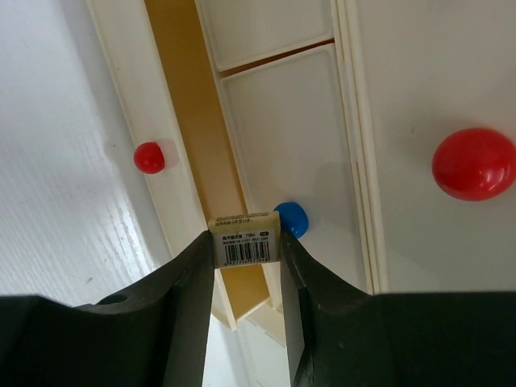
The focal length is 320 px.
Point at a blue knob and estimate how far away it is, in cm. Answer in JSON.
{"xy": [293, 215], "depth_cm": 15.2}
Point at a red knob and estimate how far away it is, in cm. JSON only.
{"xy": [473, 164], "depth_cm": 8.0}
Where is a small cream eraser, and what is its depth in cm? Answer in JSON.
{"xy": [246, 239], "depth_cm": 13.9}
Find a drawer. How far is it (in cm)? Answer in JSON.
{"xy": [246, 31], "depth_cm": 13.5}
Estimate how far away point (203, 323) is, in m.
0.113
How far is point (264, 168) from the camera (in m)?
0.164
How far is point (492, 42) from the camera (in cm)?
7.4
